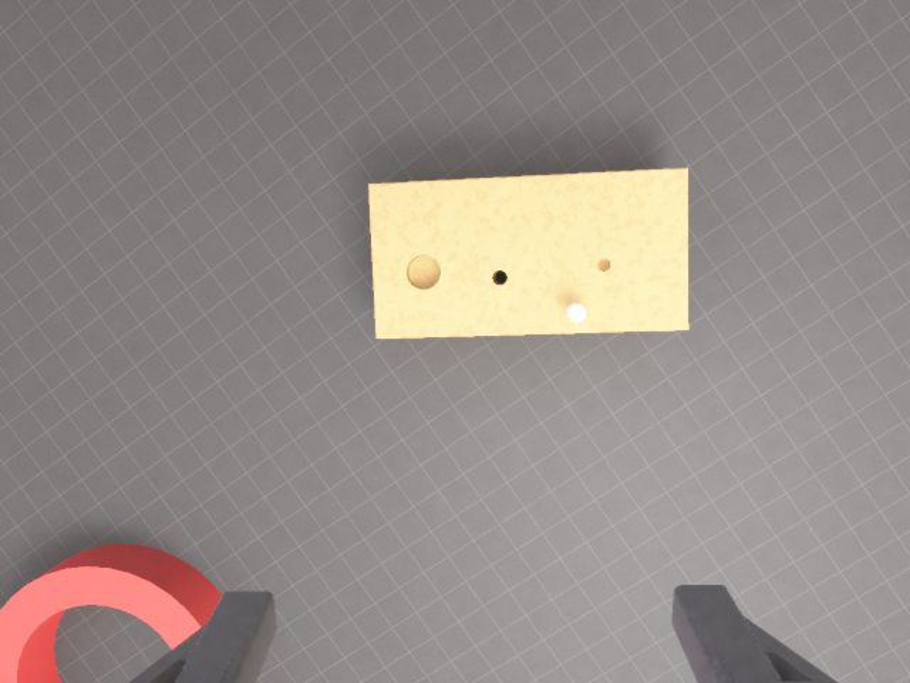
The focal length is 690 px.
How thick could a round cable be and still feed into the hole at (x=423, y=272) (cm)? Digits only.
1.3
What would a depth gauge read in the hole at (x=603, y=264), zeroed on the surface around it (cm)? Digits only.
0.3
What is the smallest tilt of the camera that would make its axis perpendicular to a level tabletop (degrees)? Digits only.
8
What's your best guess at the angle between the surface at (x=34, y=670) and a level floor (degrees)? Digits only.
90
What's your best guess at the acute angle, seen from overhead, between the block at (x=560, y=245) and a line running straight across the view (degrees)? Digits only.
2
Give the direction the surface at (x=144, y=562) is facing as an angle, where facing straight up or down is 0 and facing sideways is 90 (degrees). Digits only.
90
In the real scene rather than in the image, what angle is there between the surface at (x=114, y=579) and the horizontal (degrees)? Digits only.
0
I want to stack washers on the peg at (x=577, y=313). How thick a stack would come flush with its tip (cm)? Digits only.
1.2
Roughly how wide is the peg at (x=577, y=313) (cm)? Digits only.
0.6
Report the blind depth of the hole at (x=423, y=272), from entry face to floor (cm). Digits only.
0.6
